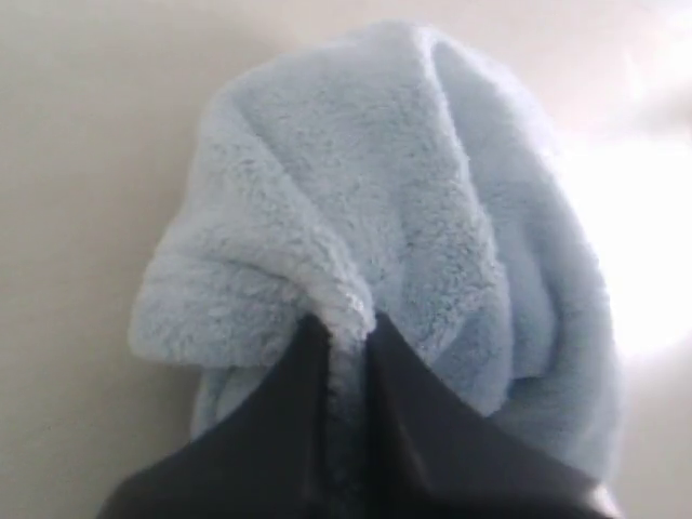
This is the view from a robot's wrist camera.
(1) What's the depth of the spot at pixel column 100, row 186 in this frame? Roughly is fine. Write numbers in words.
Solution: Fifteen centimetres
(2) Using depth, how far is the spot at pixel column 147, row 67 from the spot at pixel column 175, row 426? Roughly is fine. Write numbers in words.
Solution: Eleven centimetres
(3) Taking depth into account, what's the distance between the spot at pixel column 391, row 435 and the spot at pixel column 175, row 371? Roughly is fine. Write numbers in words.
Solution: Nine centimetres
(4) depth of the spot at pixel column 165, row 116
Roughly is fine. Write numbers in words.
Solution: Seventeen centimetres
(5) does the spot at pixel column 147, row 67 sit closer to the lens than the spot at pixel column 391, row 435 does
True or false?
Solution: False
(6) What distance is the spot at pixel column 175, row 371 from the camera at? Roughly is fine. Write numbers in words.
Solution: Fifteen centimetres
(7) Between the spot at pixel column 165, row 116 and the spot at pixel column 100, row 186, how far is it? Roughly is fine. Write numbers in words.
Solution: Three centimetres
